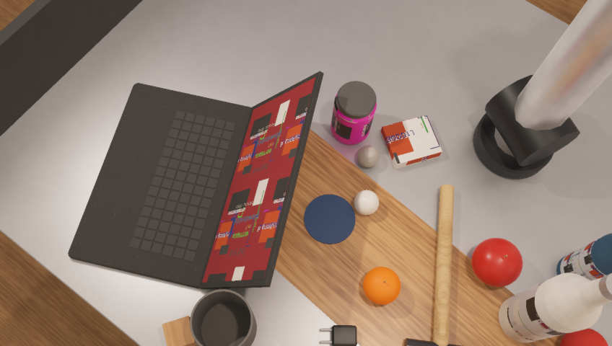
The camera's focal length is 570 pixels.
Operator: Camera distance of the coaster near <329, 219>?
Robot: 99.5 cm
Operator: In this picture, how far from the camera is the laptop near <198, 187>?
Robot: 100.2 cm
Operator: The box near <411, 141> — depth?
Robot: 103.3 cm
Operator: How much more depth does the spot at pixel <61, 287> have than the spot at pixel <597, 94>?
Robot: 58.5 cm
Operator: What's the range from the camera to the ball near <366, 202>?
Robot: 96.8 cm
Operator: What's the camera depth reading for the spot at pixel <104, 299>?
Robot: 94.1 cm
